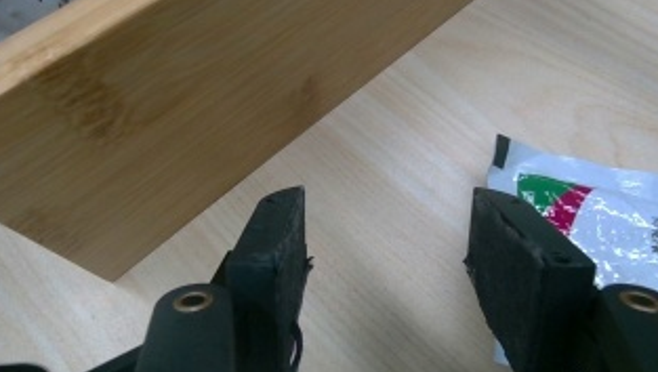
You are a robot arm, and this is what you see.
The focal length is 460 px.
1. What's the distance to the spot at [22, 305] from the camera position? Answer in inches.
About 5.6 in.
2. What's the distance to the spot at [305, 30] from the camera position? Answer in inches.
About 5.1 in.
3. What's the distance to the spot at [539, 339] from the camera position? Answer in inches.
About 2.8 in.
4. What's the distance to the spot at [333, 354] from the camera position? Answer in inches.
About 5.1 in.
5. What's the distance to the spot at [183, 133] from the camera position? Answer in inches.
About 4.8 in.
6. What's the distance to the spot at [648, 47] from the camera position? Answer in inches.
About 6.7 in.
